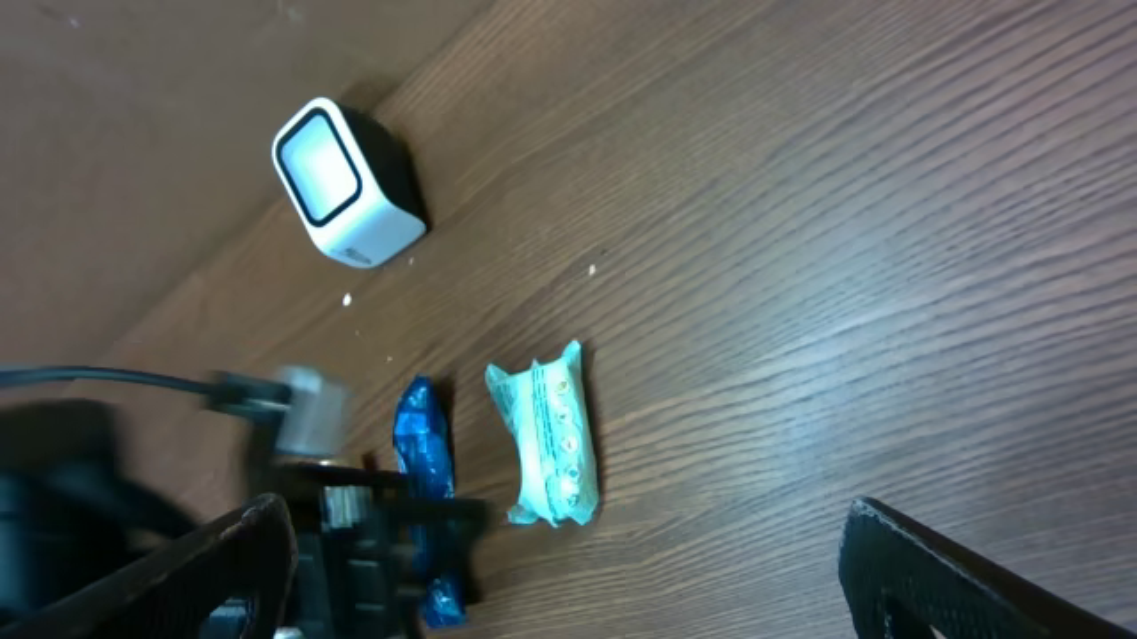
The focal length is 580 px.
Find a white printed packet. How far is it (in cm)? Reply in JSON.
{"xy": [539, 396], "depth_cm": 38.4}
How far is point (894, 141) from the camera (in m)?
0.32
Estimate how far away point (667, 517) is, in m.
0.37
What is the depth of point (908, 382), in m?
0.31
